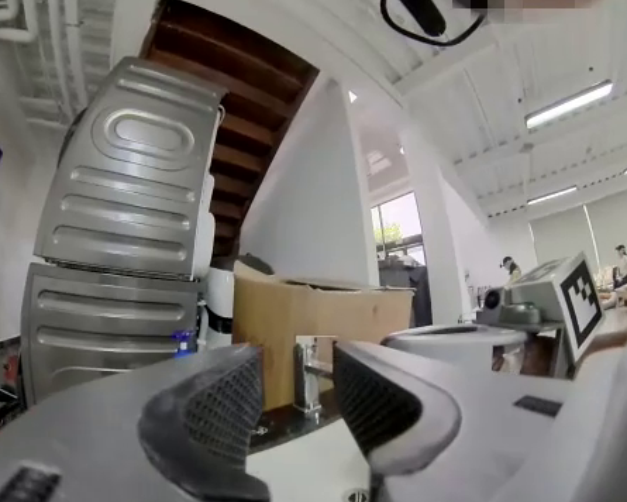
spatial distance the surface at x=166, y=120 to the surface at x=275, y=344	33.4 in
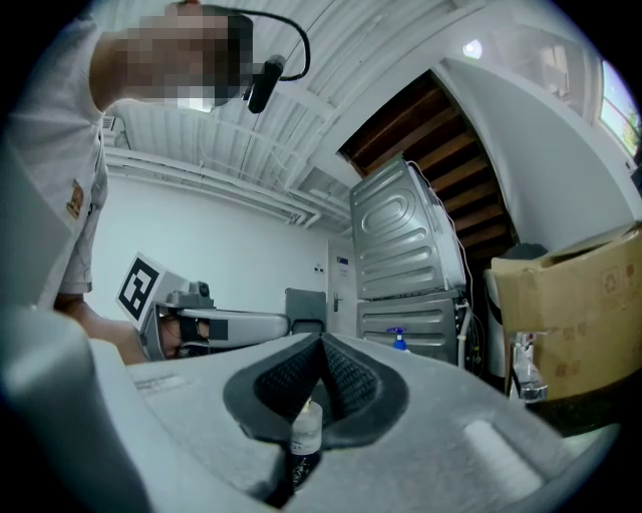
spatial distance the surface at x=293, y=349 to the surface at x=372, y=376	1.8 in
